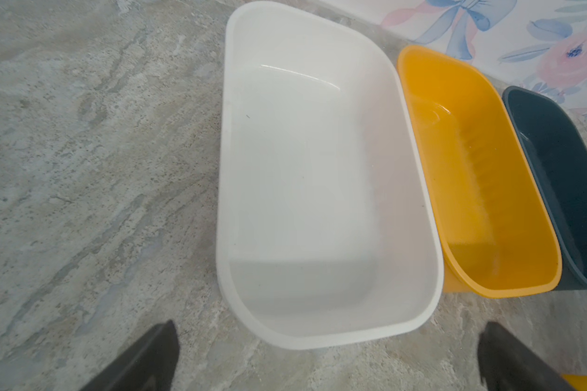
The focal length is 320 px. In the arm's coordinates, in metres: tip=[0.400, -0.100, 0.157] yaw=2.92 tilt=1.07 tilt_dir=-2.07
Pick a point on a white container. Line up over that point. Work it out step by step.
White container: pixel (330, 261)
Where the gripper would land: (226, 353)
Gap right in the picture ≈ 0.074 m
Gap up in the picture ≈ 0.061 m
Picture right, in the arm's axes = (cos(yaw), sin(yaw)) = (cos(2.92), sin(2.92)) = (-0.976, 0.220)
Picture up, in the arm's axes = (-sin(yaw), cos(yaw)) = (-0.220, -0.976)
Move = gap right × picture right + gap up × picture up = 0.074 × (-0.976, 0.220) + 0.061 × (-0.220, -0.976) = (-0.086, -0.043) m
Goal = tip + move = (0.400, -0.100) + (-0.086, -0.043) = (0.314, -0.143) m
Length of the move = √((-0.086)² + (-0.043)²) = 0.096 m
Lined up before moving (within 0.02 m)? 0.096 ≥ 0.02, so no
